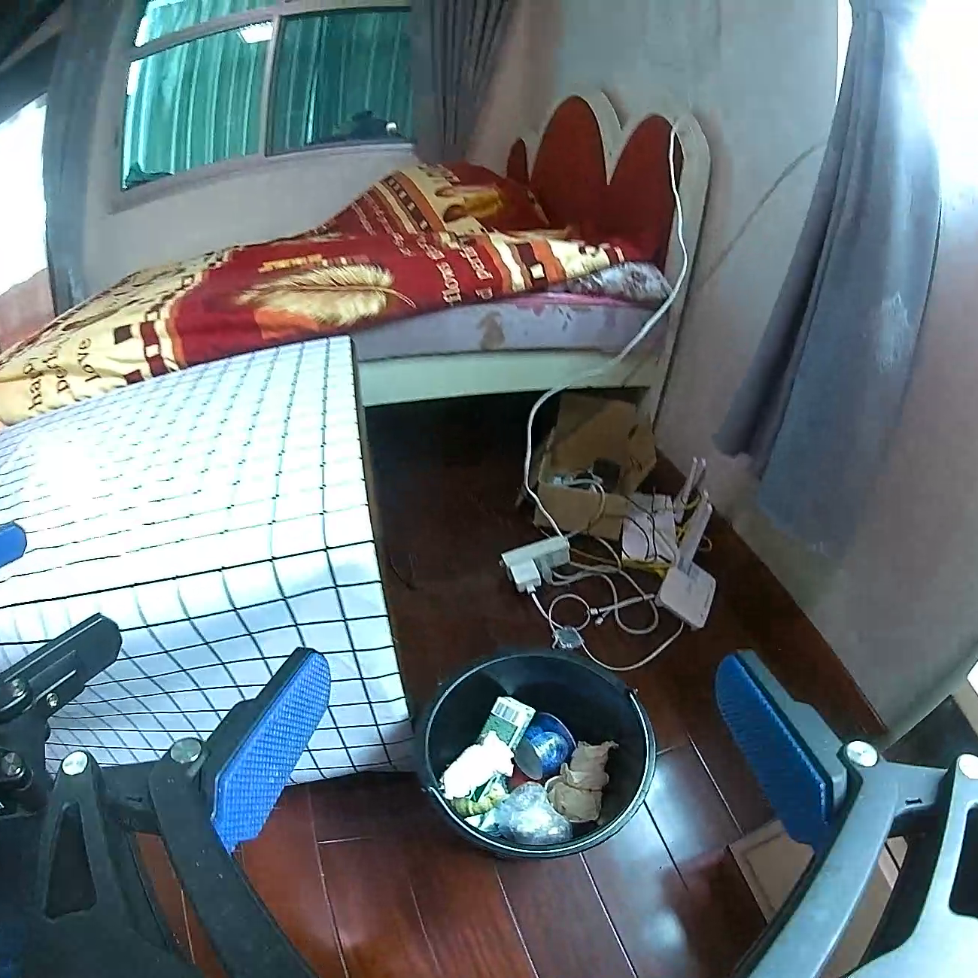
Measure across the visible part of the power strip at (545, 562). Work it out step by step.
Physical size: about 13.3 cm
Edge pixels: (508, 576), (570, 554)
Size in the image = sqrt((570 - 508)^2 + (576 - 554)^2) = 66 px
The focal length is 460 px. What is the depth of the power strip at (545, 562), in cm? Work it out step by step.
Distance from the camera = focal length * physical size / size in the image = 460 * 13.3 / 66 = 92.7 cm
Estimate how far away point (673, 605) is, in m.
0.84
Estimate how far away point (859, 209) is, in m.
0.38
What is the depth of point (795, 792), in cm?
6.5
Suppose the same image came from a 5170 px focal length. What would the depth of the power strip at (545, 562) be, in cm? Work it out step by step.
Distance from the camera = focal length * physical size / size in the image = 5170 * 13.3 / 66 = 1041.8 cm
